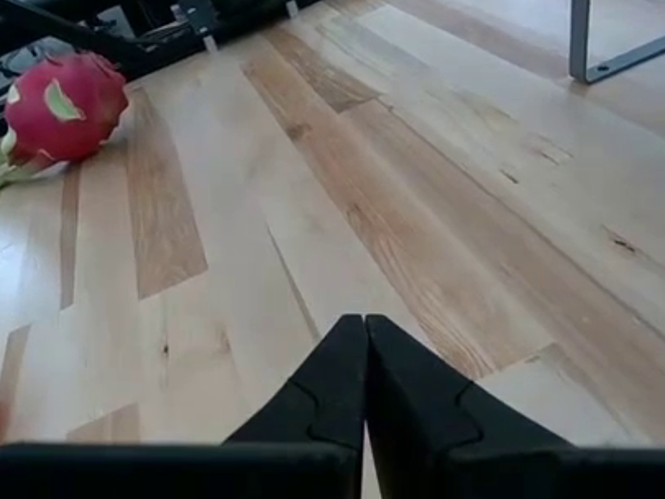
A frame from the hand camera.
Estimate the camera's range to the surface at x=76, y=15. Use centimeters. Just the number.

95.7

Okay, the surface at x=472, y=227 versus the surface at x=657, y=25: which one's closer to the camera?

surface at x=472, y=227

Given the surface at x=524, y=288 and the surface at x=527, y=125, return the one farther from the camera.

surface at x=527, y=125

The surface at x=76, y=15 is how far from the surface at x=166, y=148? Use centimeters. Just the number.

67.9

